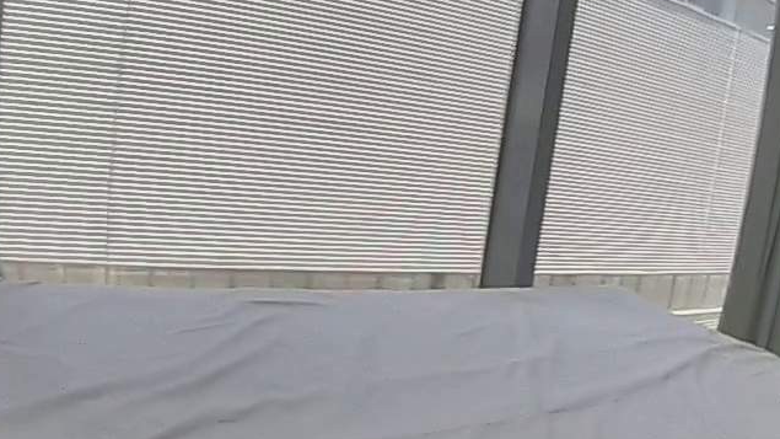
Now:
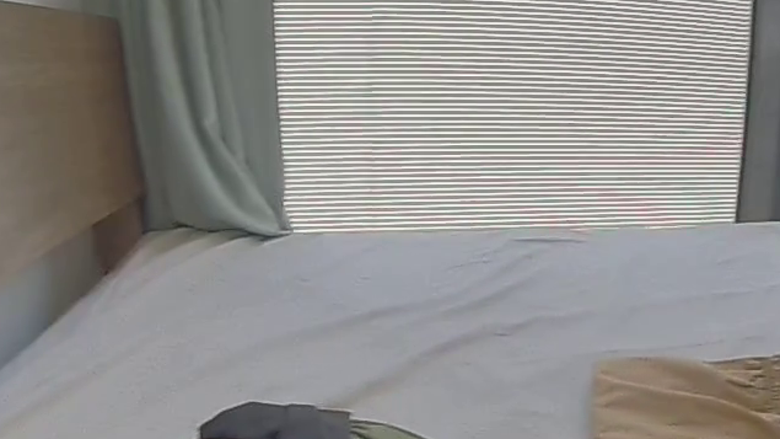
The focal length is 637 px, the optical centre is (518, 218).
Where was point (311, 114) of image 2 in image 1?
[39, 136]
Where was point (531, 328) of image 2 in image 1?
[260, 411]
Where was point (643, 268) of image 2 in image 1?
[383, 336]
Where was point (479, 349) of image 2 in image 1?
[201, 438]
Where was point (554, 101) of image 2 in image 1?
[301, 148]
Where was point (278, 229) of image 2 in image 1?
out of view
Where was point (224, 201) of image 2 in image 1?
out of view
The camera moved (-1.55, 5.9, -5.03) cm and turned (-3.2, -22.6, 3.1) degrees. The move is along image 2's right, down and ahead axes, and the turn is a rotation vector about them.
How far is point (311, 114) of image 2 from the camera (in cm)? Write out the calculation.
Match in image 1: (39, 136)
Lens distortion: too large to triangulate
Depth ≈ 145.1 cm
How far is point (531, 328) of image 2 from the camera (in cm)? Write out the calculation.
Match in image 1: (260, 411)
Lens distortion: too large to triangulate
Depth ≈ 93.6 cm
